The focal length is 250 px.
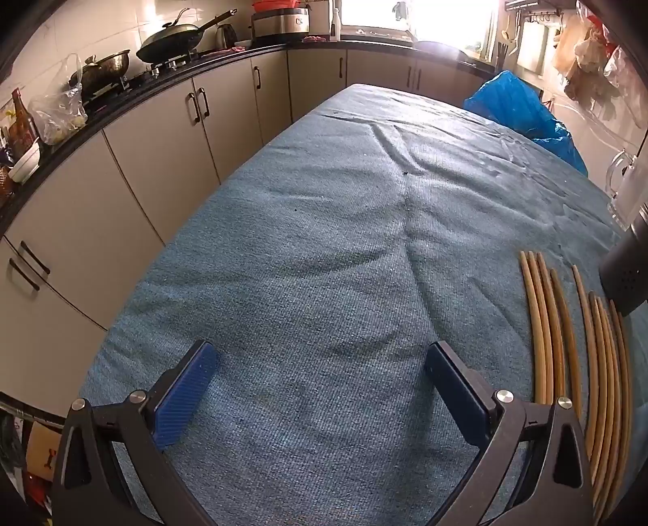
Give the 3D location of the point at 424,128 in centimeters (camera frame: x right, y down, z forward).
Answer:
(13.4, -18.5, 26.6)

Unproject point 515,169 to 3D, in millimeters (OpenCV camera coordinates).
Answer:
(250, -132, 229)

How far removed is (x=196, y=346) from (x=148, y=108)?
824 millimetres

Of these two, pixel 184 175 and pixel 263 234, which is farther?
pixel 184 175

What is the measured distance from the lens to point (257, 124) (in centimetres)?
109.8

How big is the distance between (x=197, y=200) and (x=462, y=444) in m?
1.078

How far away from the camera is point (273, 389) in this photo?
0.100 meters

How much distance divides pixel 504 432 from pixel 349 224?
0.141 meters

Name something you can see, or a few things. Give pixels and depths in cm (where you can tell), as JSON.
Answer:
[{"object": "bowl", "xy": [25, 163]}, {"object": "rice cooker", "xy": [280, 21]}, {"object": "blue cloth", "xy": [324, 242], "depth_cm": 14.9}, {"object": "stove", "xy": [170, 65]}, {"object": "kettle", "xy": [225, 35]}, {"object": "pot", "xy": [107, 65]}]

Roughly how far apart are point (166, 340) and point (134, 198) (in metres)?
0.760

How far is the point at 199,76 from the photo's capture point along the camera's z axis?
61.9 centimetres

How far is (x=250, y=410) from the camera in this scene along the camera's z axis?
0.308 feet

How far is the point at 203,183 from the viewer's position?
0.905m

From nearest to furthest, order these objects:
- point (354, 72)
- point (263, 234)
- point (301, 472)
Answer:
point (301, 472) → point (263, 234) → point (354, 72)

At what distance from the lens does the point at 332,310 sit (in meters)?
0.124

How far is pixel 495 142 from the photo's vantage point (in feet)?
0.896

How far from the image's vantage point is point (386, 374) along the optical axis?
0.105m

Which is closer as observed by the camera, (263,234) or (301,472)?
(301,472)
